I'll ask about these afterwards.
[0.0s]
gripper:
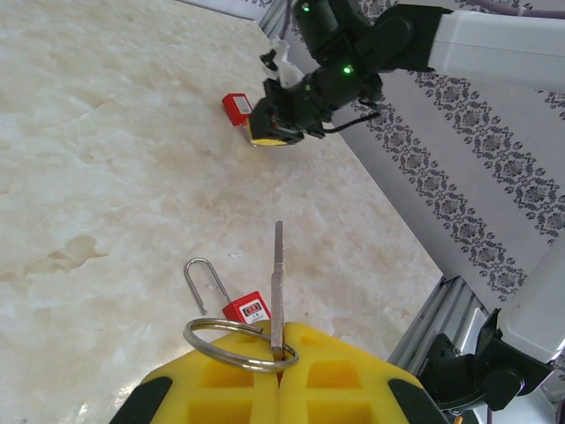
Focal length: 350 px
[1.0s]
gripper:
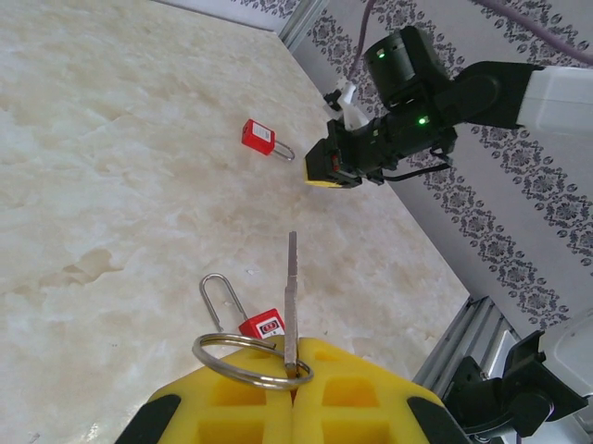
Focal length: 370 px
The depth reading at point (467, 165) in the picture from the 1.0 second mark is 70.3 centimeters.
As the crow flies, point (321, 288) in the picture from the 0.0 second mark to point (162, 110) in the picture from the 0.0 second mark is 31.5 centimeters.
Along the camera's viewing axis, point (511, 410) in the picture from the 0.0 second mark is 55.0 centimeters out.
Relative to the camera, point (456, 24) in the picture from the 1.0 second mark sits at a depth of 66.0 centimeters.
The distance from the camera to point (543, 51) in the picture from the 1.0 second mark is 59.4 centimeters.
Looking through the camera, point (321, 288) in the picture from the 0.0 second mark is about 45.7 centimeters away.
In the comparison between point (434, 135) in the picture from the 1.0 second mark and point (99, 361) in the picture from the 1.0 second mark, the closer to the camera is point (99, 361) in the picture from the 1.0 second mark.
